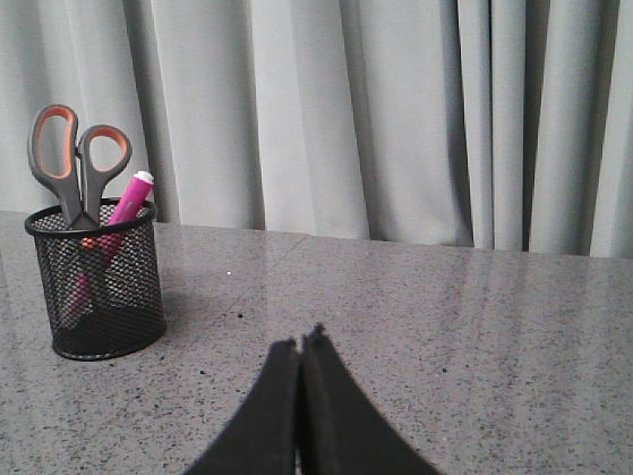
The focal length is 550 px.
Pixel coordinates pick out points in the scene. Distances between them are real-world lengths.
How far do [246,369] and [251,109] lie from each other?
39.5cm

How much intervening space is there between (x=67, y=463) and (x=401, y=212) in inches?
18.46

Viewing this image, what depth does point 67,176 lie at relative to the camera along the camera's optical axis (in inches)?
16.68

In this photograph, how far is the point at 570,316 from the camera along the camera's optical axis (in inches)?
17.56

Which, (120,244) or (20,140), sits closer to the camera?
(120,244)

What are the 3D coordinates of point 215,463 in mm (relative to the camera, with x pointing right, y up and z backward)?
(-13, -29, -71)

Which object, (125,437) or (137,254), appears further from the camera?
(137,254)

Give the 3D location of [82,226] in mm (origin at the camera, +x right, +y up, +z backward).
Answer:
(-180, 9, -423)

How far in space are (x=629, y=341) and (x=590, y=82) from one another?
0.283 m

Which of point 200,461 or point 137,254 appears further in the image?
point 137,254

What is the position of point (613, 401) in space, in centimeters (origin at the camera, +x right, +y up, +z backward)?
(17.5, -9.7, -33.6)

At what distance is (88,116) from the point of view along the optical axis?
693 millimetres

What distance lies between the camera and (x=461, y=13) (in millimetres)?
566

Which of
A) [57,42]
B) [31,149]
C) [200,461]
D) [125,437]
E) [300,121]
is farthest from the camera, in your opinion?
[57,42]

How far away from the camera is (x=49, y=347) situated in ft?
1.350

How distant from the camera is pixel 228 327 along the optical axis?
1.441 ft

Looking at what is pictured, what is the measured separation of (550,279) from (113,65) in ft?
1.803

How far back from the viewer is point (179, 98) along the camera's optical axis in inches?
26.10

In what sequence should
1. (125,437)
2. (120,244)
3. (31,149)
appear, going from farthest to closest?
(31,149) > (120,244) > (125,437)

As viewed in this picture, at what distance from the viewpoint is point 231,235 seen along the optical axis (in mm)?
665

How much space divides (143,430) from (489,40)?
48.4cm

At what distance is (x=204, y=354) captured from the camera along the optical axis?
1.302 ft

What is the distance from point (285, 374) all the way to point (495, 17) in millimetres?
552
